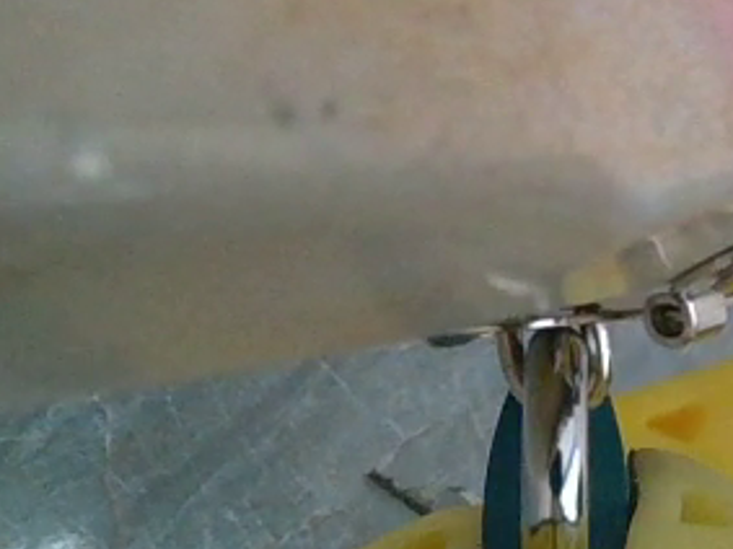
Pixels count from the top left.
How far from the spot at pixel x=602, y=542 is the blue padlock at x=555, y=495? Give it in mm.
Best guess: 6 millimeters.

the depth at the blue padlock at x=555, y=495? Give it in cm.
Maybe 7.7 centimeters.

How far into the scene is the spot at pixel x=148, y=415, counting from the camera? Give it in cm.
Roughly 20.0 centimeters.

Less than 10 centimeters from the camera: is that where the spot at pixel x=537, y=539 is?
Yep.

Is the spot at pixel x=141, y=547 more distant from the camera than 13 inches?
Nope.

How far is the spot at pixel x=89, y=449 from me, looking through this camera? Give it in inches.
Approximately 7.6 inches.

